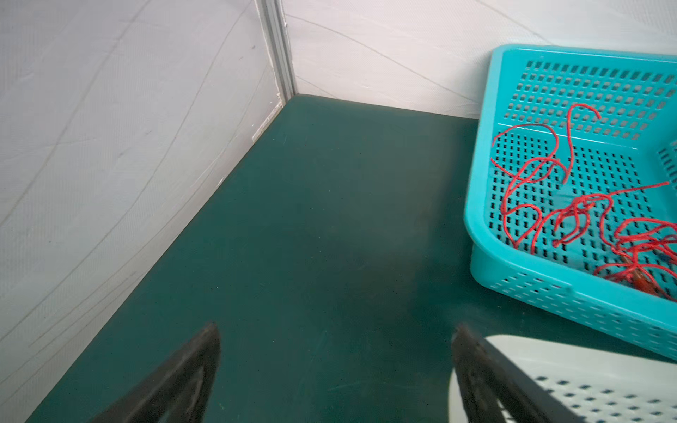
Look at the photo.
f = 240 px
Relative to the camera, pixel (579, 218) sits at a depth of 11 in.
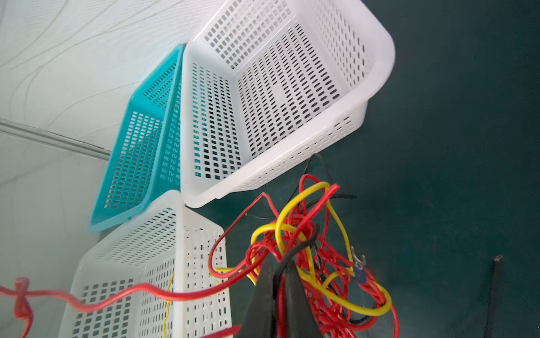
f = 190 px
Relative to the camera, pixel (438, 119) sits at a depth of 8 in.
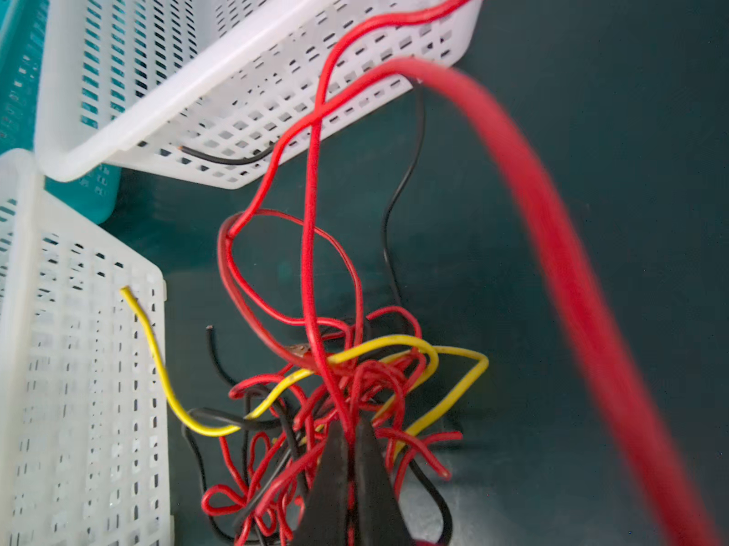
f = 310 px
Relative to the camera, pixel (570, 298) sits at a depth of 6 in.
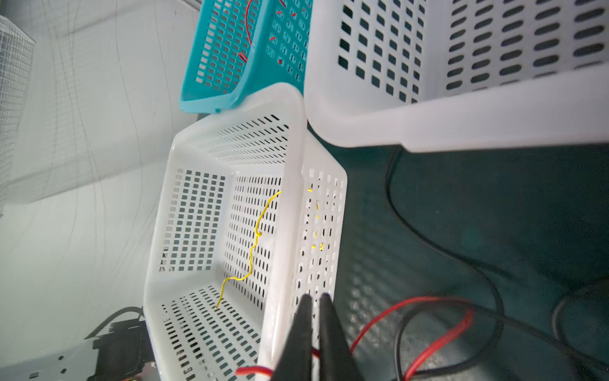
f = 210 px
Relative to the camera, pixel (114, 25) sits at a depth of 21 in.
